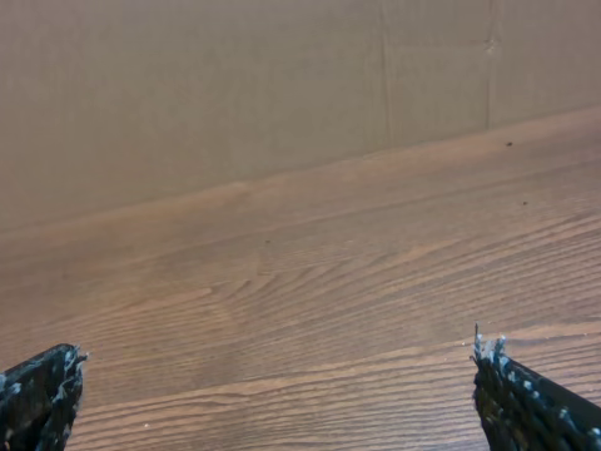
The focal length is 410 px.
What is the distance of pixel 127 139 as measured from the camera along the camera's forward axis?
58.7 centimetres

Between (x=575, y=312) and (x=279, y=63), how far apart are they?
0.446 metres

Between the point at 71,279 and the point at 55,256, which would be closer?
the point at 71,279

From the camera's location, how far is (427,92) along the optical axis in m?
0.591

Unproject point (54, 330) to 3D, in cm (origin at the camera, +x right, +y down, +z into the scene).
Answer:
(-24.8, 10.5, 39.7)

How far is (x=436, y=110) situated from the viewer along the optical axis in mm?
606

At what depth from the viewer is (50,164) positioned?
596 mm

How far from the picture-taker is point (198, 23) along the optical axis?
1.719ft

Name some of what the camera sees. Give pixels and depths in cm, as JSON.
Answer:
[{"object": "cardboard wall", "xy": [195, 87], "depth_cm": 56.1}]

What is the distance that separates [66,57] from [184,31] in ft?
0.536

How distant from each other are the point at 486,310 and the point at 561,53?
461 mm

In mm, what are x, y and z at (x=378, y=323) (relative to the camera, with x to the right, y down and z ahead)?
(62, 78, 326)

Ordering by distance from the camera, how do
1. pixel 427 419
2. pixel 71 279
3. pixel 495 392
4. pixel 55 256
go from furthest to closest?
pixel 55 256 > pixel 71 279 > pixel 427 419 > pixel 495 392

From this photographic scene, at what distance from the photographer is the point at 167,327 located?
36.9 cm

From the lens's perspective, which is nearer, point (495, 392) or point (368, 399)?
point (495, 392)

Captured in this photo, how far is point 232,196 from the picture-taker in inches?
23.04

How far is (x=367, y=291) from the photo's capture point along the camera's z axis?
0.362m

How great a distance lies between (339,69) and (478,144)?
0.220m
